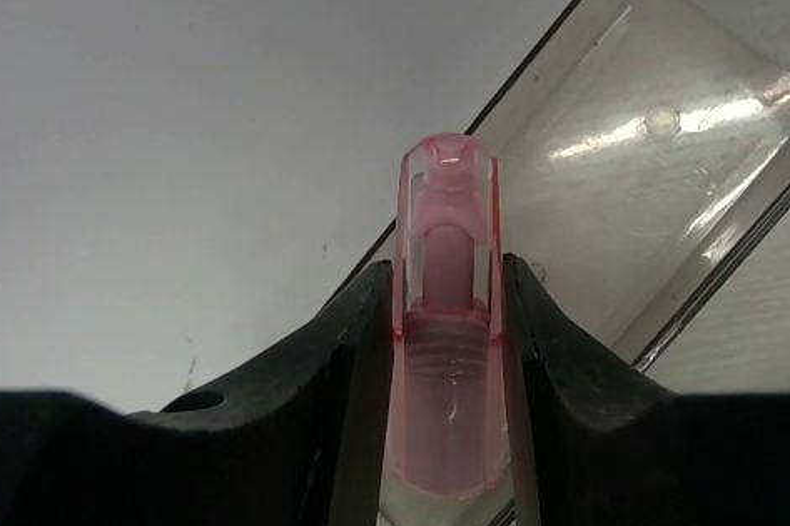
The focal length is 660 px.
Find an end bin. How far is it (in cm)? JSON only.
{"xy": [720, 137], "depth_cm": 23.4}
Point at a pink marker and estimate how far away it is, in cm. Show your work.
Position in the image: (448, 336)
Edge pixels: (446, 134), (446, 495)
Apparent size = 495 - 134 = 361 px
Real size ≈ 8.6 cm
Depth = focal length * real size / apparent size = 660 * 8.6 / 361 = 15.7 cm
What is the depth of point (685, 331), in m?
0.233
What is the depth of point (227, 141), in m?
0.278
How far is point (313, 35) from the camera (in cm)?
27.4
